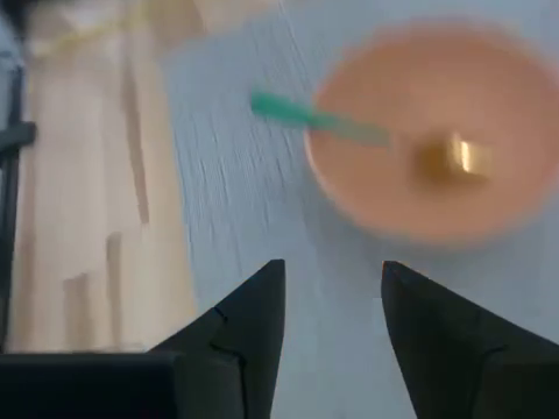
the spot at (528, 193) z distance from camera (mm): 212
camera proximity the spot at (41, 29) vs the spot at (479, 313): spot at (479, 313)
more remote of the spot at (512, 335) and the spot at (360, 73): spot at (360, 73)
depth to the spot at (480, 169) (mm): 239
the spot at (488, 342) to the spot at (479, 313) dist (mm): 12
distance from camera to the spot at (488, 342) (mm): 59
